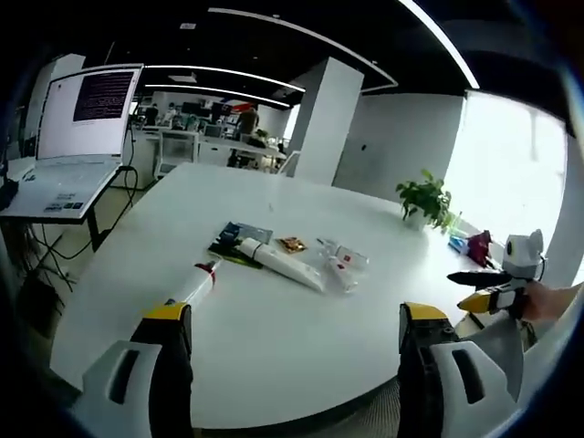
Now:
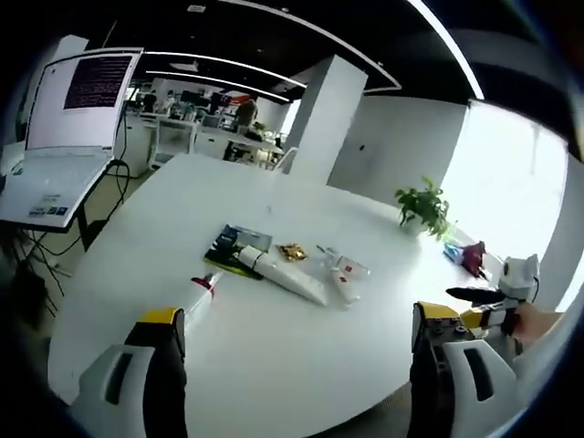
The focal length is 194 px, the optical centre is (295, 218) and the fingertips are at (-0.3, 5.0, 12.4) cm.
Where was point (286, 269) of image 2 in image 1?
[285, 258]
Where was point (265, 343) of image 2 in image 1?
[263, 324]
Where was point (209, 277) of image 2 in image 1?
[211, 264]
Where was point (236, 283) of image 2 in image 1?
[237, 271]
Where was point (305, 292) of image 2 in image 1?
[303, 279]
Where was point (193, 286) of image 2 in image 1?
[196, 270]
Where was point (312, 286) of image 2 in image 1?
[310, 274]
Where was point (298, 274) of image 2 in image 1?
[297, 263]
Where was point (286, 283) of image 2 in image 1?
[285, 271]
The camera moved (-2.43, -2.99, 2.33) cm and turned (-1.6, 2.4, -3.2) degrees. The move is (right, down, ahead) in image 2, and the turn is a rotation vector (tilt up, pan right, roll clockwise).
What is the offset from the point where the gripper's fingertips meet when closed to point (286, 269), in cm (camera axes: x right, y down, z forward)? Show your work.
Match in image 1: (285, 258)
Lens distortion: too large to triangulate
Estimated depth: about 35.1 cm
Right of the camera: about -1.8 cm
Down from the camera: about 9.4 cm
From the fingertips = (right, down, depth) - fingertips = (-1.8, 9.4, 35.1) - (-0.3, 5.0, 12.4) = (-1.5, 4.4, 22.7) cm
Would closing now pinch that exact spot? no
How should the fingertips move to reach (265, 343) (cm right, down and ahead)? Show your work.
Match in image 1: (263, 324)
Lens distortion: too large to triangulate
Estimated depth: about 22.6 cm
Right of the camera: about -4.1 cm
Down from the camera: about 17.3 cm
From the fingertips = (right, down, depth) - fingertips = (-4.1, 17.3, 22.6) - (-0.3, 5.0, 12.4) = (-3.8, 12.3, 10.2) cm
Would closing now pinch that exact spot? no
